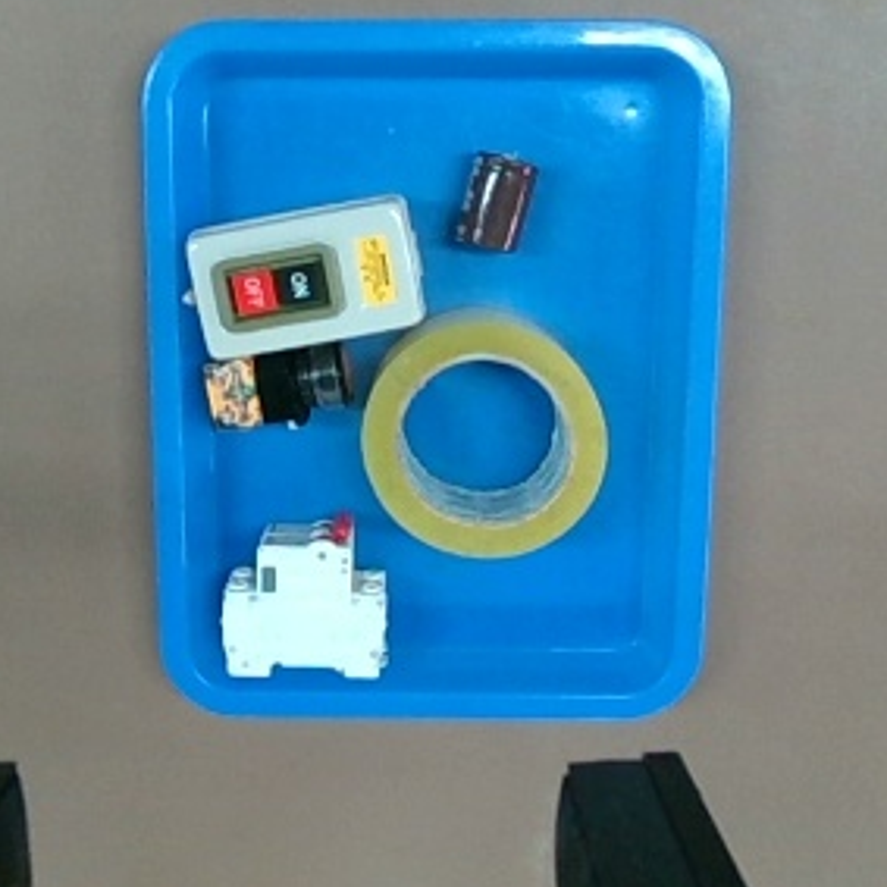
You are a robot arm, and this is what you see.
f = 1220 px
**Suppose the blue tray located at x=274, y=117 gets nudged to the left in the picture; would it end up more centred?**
No

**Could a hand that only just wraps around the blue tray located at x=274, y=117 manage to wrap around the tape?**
Yes

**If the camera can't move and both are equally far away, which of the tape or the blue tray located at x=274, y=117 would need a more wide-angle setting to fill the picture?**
The blue tray

